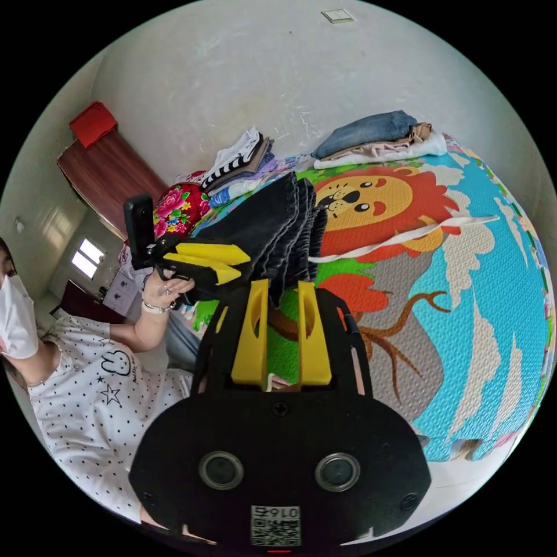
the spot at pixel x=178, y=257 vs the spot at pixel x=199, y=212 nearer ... spot at pixel x=178, y=257
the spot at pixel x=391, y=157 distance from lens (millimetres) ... 309
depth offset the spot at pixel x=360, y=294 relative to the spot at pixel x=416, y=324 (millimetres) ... 55
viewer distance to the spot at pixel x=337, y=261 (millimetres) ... 233
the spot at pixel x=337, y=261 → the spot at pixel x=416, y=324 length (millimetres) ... 138
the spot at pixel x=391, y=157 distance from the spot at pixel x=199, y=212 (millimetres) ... 1055
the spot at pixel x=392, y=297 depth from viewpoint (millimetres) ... 161
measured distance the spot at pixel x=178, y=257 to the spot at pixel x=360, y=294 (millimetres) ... 222
